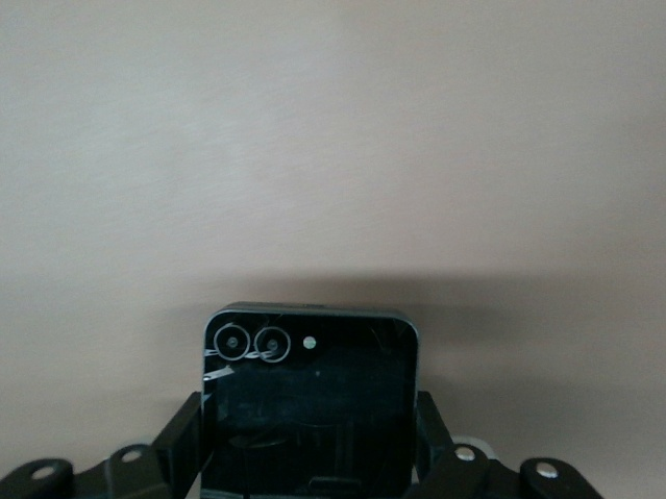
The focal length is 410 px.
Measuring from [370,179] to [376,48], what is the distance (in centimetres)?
5.4

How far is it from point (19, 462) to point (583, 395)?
9.84 inches

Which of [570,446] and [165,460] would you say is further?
[570,446]

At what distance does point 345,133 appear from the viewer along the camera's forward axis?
169 mm

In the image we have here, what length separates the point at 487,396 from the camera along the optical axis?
0.587 ft

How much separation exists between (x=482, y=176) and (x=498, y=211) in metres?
0.017

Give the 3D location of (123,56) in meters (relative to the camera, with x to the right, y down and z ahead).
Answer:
(-0.084, -0.078, 0.163)

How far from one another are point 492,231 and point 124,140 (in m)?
0.159

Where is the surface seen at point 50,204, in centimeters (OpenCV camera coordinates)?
(-11.6, -1.8, 16.6)

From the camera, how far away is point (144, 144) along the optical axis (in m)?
0.165

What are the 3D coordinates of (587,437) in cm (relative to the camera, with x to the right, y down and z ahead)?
(11.7, 8.7, 18.3)

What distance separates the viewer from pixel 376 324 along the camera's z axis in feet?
0.429

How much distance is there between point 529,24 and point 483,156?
0.058 meters

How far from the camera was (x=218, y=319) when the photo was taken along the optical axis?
0.130 metres

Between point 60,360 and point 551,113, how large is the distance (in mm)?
235

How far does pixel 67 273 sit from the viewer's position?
0.168 m

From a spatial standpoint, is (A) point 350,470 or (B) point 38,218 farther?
(B) point 38,218

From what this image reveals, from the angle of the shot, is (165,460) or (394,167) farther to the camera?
(394,167)

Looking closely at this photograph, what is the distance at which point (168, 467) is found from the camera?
0.379ft

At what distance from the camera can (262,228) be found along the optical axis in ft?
0.556

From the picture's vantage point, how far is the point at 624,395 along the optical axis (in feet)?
0.598
